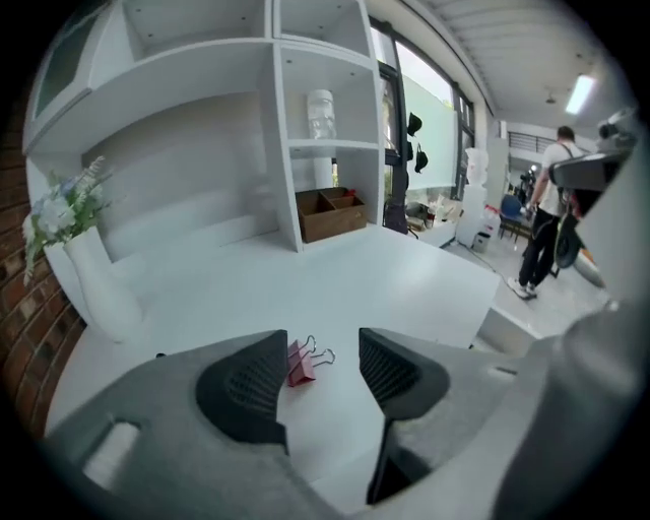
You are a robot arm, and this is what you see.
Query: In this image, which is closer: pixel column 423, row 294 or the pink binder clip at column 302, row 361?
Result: The pink binder clip at column 302, row 361.
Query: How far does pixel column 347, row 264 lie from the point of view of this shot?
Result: Around 31.0cm.
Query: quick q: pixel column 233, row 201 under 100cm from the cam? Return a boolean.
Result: True
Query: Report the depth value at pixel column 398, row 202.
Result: Around 120.6cm.
